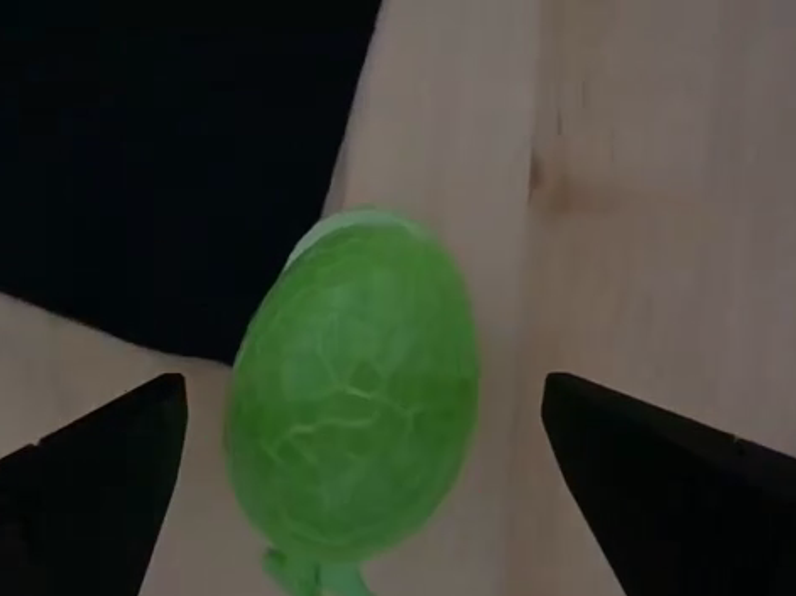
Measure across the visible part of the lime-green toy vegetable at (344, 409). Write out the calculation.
Actual size: about 5.4 cm
Edge pixels: (234, 373), (465, 450)
Size in the image = sqrt((465 - 234)^2 + (450 - 373)^2) = 243 px
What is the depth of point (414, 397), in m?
0.111
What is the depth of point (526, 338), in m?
0.147
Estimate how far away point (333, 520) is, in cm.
11.1
